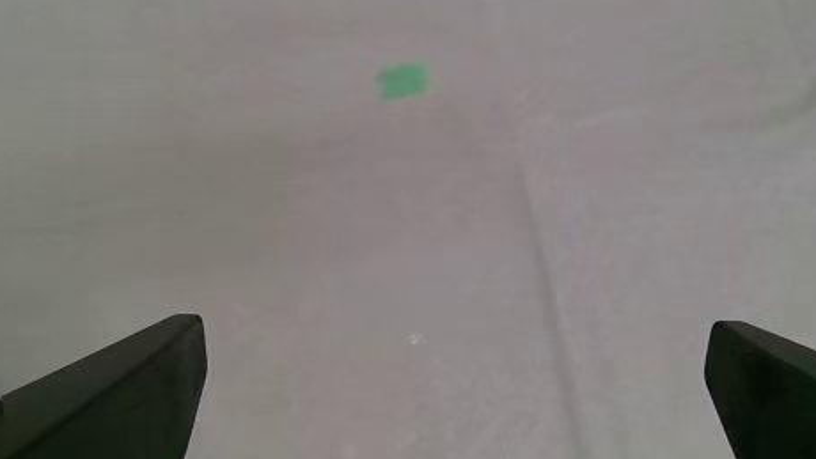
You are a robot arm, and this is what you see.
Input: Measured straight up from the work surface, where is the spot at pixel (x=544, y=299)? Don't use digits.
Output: Zero inches
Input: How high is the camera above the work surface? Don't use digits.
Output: Fourteen inches
